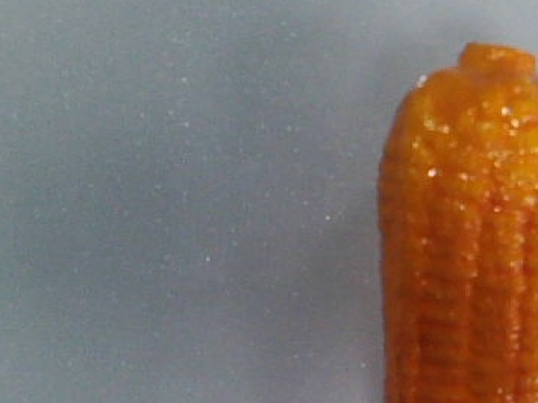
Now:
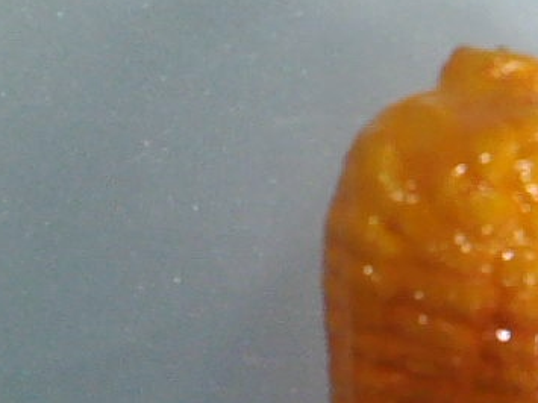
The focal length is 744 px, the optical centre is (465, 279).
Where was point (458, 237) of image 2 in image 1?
[469, 150]
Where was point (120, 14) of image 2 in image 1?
[245, 38]
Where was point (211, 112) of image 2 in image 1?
[304, 101]
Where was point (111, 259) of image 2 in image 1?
[239, 203]
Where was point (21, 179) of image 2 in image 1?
[181, 150]
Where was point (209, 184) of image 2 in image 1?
[304, 149]
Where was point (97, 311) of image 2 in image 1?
[230, 238]
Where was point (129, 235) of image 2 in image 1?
[251, 186]
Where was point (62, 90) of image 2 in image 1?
[208, 89]
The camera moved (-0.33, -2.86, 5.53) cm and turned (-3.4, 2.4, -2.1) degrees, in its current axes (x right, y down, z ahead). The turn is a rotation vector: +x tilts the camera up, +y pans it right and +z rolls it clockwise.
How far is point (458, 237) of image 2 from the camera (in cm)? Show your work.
Same point in image 1: (469, 150)
Lens distortion: small
Without the rotation = (469, 150) rotated by (3.4, -2.4, 2.1) degrees = (443, 104)
Disparity in y = 104 − 237 = -133 px
Pixels from centre = 104 − 279 = -175 px
Depth = (focal length × move down − pixels from centre × move ahead) ÷ disparity = (744 × (-2.86) − (-175) × 5.53) ÷ (-133) = (-2127.84 − (-967.75)) ÷ (-133) = -1160.09 ÷ (-133) = 8.7 cm
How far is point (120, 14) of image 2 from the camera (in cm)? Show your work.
Same point in image 1: (245, 38)
Lens distortion: small
Without the rotation = (245, 38) rotated by (3.4, -2.4, 2.1) degrees = (216, -24)
Disparity in x = 216 − 120 = 96 px
Pixels from centre = 216 − 465 = -249 px
Depth = (focal length × move right − pixels from centre × move ahead) ÷ disparity = (744 × (-0.33) − (-249) × 5.53) ÷ 96 = (-245.52 − (-1376.97)) ÷ 96 = 1131.45 ÷ 96 = 11.8 cm
